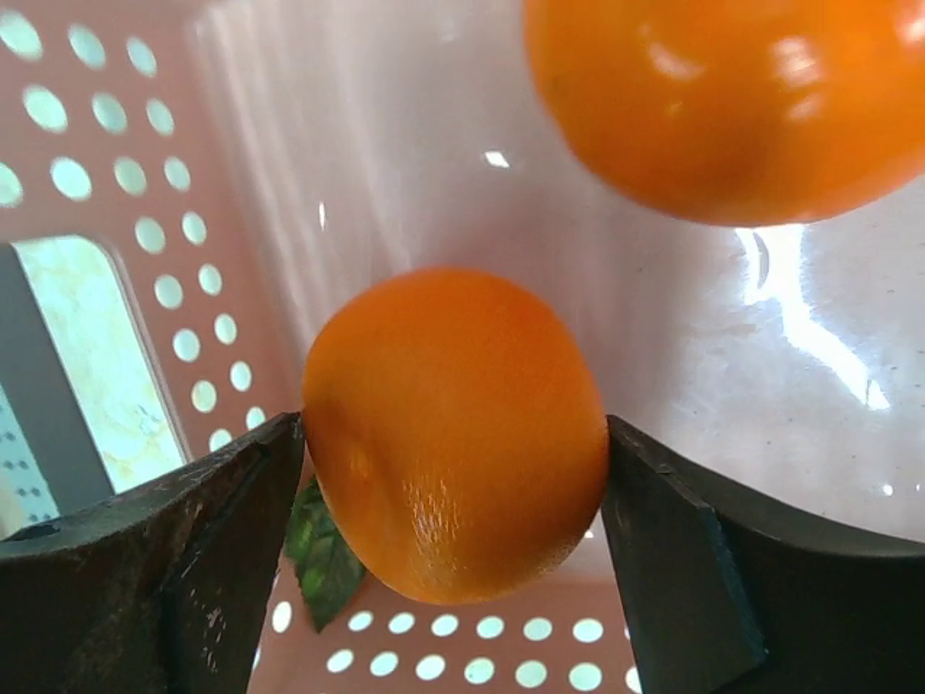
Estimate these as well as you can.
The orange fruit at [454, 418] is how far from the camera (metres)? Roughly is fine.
approx. 0.12 m
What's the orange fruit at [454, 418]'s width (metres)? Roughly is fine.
approx. 0.07 m
